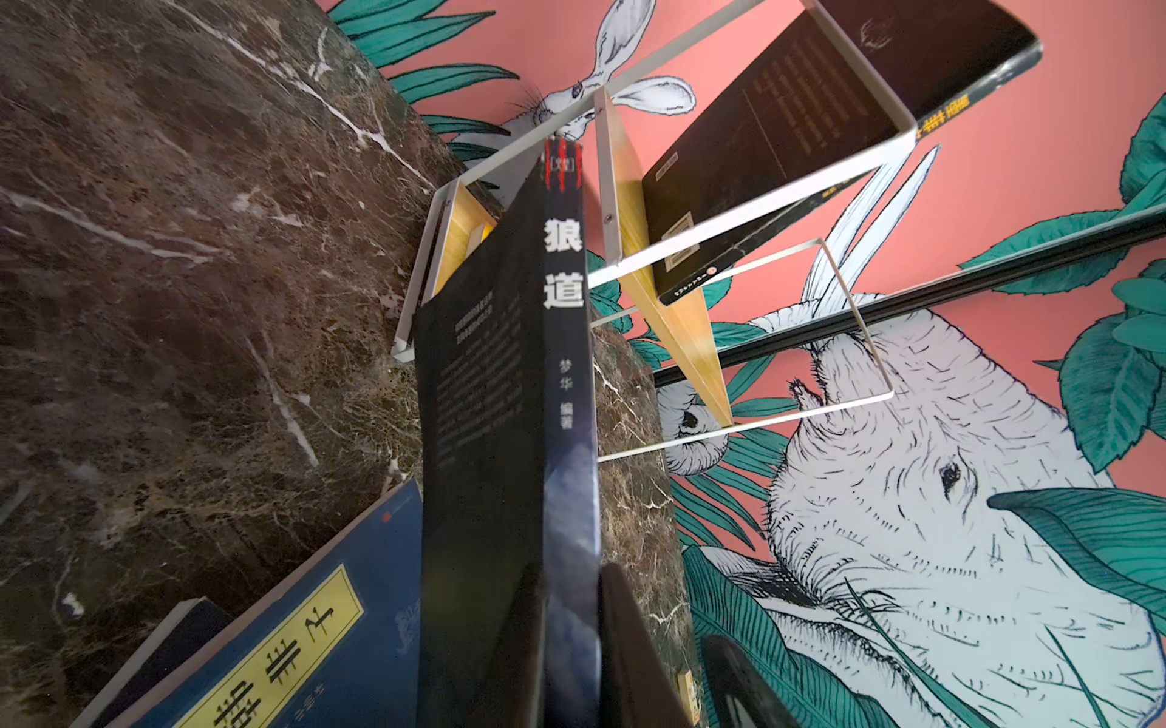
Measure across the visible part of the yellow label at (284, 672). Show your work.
Actual span ≈ 2.8 cm
Edge pixels: (258, 645), (299, 687)
Apparent span = √((299 − 258)² + (687 − 645)²) = 59 px
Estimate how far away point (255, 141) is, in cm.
29.1
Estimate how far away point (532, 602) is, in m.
0.078
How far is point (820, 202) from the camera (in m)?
0.239
